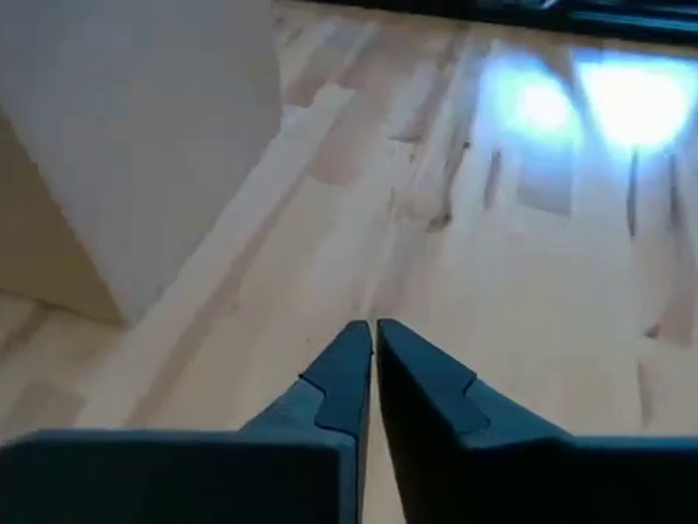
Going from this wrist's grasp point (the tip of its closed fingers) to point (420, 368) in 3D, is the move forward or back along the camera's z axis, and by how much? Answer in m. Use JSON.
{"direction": "back", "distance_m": 0.028}

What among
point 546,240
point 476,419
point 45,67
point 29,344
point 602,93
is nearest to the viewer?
point 476,419

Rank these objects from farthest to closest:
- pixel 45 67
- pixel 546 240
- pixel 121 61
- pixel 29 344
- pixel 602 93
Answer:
pixel 602 93, pixel 546 240, pixel 29 344, pixel 121 61, pixel 45 67

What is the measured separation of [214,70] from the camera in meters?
0.328

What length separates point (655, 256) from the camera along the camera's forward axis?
0.353 meters

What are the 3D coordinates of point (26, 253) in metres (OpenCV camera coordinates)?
(-0.200, -0.005, 0.278)

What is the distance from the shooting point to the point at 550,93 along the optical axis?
0.512 meters

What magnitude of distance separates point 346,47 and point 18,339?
48.6 cm

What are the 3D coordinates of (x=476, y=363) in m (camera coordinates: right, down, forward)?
(0.078, 0.062, 0.295)

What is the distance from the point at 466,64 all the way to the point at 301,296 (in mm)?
380

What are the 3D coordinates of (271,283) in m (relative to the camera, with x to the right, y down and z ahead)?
(-0.057, 0.015, 0.339)

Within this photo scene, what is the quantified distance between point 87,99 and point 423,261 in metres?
0.237

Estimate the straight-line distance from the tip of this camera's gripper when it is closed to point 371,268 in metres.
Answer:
0.239

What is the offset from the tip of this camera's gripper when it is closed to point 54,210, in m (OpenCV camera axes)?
(-0.156, -0.047, 0.124)

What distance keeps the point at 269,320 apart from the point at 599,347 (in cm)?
21.1

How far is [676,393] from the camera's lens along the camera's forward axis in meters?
0.281

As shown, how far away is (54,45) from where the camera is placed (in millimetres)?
205

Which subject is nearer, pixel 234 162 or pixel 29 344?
pixel 29 344

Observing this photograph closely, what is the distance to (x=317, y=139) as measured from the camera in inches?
18.19

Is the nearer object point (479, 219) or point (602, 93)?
point (479, 219)

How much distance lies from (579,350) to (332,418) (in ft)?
0.919

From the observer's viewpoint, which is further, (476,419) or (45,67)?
(45,67)

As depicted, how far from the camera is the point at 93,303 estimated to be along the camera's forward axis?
298mm

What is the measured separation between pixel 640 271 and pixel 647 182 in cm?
10.9

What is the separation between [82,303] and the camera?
303 millimetres

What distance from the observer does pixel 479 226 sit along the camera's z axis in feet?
1.234

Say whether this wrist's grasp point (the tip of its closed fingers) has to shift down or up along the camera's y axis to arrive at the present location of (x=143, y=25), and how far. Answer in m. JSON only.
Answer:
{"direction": "up", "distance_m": 0.150}
